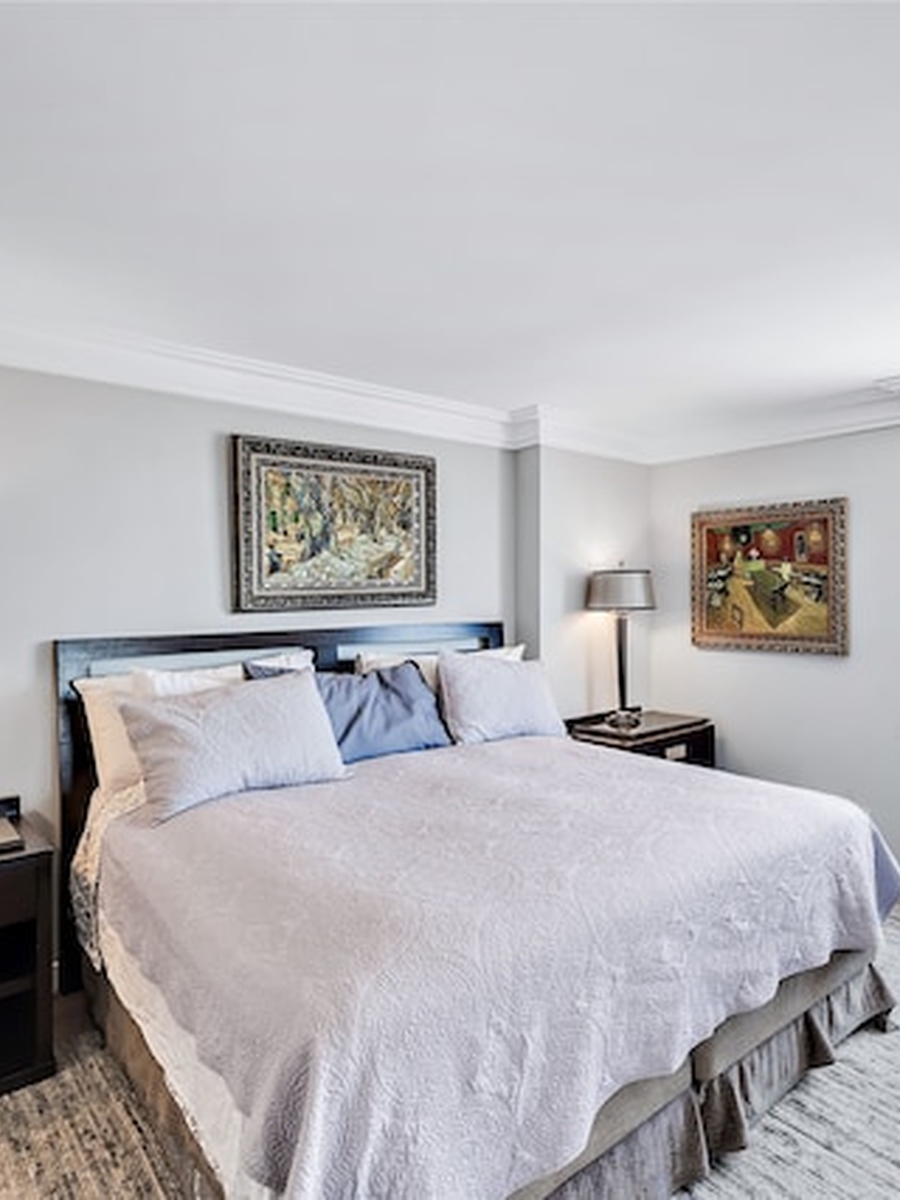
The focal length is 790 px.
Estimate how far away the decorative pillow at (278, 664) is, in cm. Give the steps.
Endpoints: (243, 672), (313, 657)
True span ≈ 30.0 cm
Span in the image = √((313 − 243)² + (672 − 657)²) = 72 px
Distance from the camera = focal length × true span / span in the image = 790 × 30.0 / 72 = 329.2 cm
